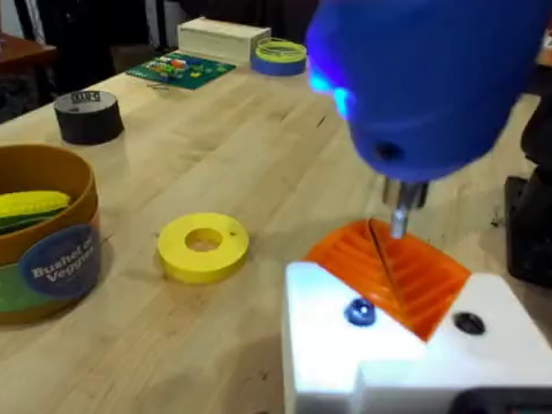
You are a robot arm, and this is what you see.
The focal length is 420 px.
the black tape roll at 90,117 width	3 in.
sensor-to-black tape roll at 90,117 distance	22 in.
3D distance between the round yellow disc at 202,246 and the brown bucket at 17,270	7 in.
